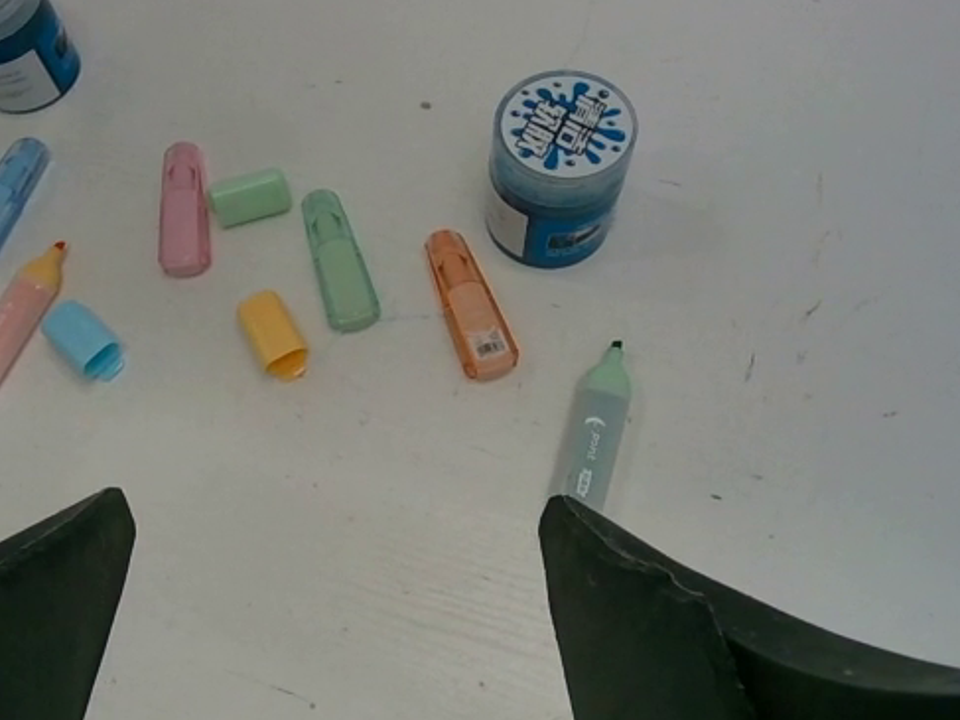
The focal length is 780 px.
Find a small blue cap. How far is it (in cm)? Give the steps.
Position in the image: (75, 330)
Opposite edges: (52, 308), (117, 374)
Size in the image = √((117 − 52)² + (374 − 308)²) = 93 px
True size ≈ 4.8 cm
Distance from the camera = focal length × true size ÷ size in the image = 780 × 4.8 ÷ 93 = 40.3 cm
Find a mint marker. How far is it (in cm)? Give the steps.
Position in the image: (588, 454)
Opposite edges: (572, 415), (624, 429)
Size in the image = √((624 − 572)² + (429 − 415)²) = 54 px
True size ≈ 2.4 cm
Distance from the camera = focal length × true size ÷ size in the image = 780 × 2.4 ÷ 54 = 34.7 cm
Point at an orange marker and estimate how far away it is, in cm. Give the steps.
Position in the image: (487, 346)
Opposite edges: (443, 315), (492, 293)
Size in the image = √((492 − 443)² + (315 − 293)²) = 54 px
True size ≈ 2.6 cm
Distance from the camera = focal length × true size ÷ size in the image = 780 × 2.6 ÷ 54 = 37.6 cm
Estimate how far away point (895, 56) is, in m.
0.426
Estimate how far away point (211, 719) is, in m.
0.333
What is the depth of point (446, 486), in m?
0.361
